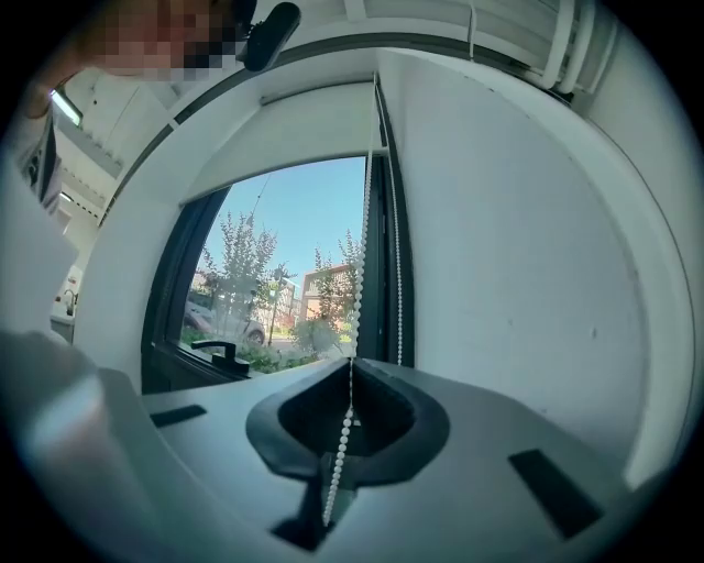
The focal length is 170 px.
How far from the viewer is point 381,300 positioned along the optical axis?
0.279 m

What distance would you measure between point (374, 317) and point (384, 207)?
0.760 feet

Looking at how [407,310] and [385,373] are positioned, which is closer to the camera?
[385,373]

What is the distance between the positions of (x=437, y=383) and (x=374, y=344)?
20.0 cm

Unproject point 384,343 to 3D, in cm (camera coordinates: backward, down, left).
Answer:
(-26.2, 10.6, -5.0)

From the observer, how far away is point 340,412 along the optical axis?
86 mm

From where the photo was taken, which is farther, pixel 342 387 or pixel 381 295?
pixel 381 295

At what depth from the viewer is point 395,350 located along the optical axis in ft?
0.749

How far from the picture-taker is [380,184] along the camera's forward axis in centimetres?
35.9

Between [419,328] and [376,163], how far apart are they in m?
0.416

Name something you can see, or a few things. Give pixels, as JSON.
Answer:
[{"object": "bead chain", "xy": [359, 279]}, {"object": "window", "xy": [274, 264]}, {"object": "blind", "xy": [297, 133]}]

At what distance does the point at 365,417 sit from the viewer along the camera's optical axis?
0.083 m

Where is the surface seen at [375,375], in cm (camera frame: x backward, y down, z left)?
(-7.9, 5.0, -1.1)

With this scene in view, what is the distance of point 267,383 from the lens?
0.065 m

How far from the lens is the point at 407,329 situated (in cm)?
21.9

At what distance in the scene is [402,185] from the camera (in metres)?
0.305

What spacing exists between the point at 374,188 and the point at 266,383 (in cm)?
40.4
